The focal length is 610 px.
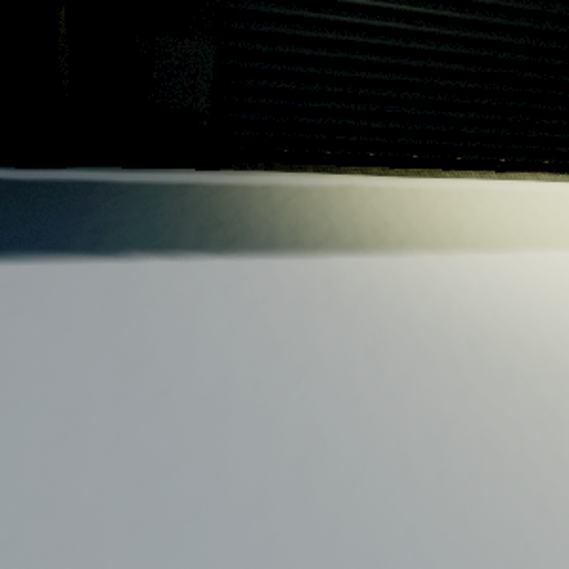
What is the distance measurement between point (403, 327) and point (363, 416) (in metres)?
0.80

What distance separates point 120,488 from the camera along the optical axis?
2218 mm

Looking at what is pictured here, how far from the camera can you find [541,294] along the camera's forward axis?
405 cm

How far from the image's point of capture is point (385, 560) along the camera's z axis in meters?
2.18

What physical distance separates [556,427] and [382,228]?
1.96 meters

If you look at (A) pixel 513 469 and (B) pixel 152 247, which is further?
(B) pixel 152 247

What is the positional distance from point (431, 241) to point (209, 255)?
1682 millimetres

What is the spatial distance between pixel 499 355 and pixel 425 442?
92 centimetres

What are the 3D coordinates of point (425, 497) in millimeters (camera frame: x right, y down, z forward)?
(579, 883, 2458)

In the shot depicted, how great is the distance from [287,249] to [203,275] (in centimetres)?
67

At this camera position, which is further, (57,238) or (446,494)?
(57,238)

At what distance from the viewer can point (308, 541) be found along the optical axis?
85.8 inches

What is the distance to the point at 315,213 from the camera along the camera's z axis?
4.44 metres

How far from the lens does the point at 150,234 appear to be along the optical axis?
3793 millimetres

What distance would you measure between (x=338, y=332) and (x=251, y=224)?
1188mm

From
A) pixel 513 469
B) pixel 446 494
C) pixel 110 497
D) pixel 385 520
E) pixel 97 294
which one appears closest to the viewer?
pixel 110 497

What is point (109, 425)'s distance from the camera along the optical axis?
246cm

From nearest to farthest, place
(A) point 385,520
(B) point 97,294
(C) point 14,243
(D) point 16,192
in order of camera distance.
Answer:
(A) point 385,520 → (B) point 97,294 → (C) point 14,243 → (D) point 16,192

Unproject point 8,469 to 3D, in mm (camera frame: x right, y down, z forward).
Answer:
(-1028, 694, 2205)

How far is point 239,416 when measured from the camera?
8.68ft

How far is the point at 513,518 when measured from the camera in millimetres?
2447

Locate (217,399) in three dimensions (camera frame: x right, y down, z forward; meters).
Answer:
(-0.31, 0.53, 2.71)
